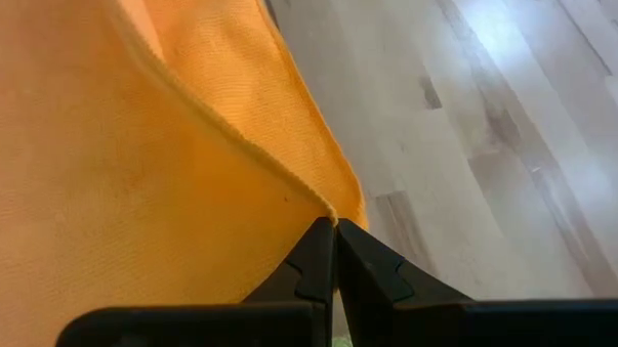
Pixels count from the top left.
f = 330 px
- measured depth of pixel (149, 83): 167mm
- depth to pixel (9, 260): 133mm
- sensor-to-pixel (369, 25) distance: 218mm
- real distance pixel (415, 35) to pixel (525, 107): 85mm
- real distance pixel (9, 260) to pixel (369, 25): 224mm
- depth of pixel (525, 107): 215mm
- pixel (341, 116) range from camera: 188mm
